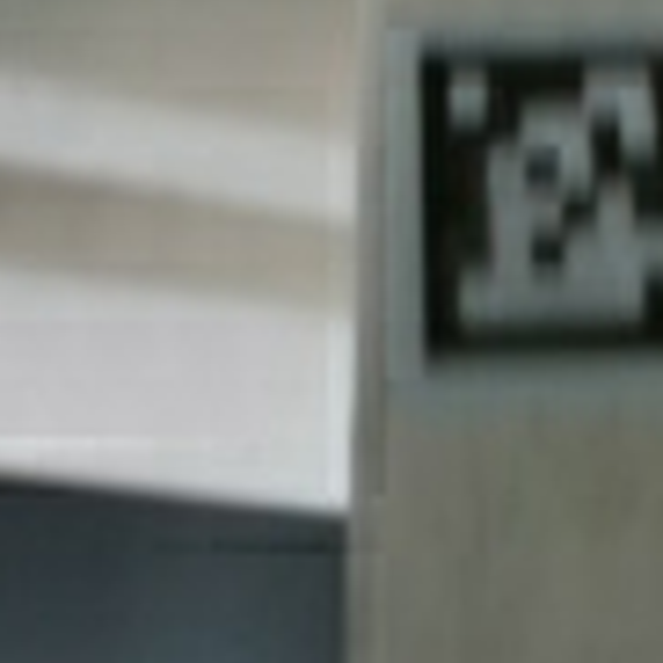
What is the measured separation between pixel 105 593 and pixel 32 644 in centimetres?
1.6

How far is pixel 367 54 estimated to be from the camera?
91 millimetres

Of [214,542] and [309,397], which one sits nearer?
[309,397]

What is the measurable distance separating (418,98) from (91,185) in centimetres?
6.3

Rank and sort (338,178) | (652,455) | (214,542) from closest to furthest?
(652,455) < (338,178) < (214,542)

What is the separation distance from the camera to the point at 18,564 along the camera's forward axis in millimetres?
206

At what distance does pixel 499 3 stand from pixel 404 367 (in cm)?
2.4

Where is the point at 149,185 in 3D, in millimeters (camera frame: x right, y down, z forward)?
(-21, -9, 139)

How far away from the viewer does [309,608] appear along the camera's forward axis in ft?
0.685

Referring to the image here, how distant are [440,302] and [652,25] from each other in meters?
0.024

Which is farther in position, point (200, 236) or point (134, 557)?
point (134, 557)

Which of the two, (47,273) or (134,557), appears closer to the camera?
(47,273)

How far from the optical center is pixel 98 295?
143 millimetres

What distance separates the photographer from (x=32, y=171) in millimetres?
139

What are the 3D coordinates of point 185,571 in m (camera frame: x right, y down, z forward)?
(-0.025, 0.024, 0.206)

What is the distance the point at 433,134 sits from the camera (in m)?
0.085

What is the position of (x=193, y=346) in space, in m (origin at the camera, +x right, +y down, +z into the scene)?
(-0.017, 0.001, 0.145)

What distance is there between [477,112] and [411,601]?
26 mm

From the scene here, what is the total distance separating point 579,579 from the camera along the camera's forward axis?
0.219 feet

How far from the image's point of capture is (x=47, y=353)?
0.479 feet

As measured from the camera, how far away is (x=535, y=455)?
0.233ft

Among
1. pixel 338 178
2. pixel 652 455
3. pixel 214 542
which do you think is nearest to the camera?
pixel 652 455
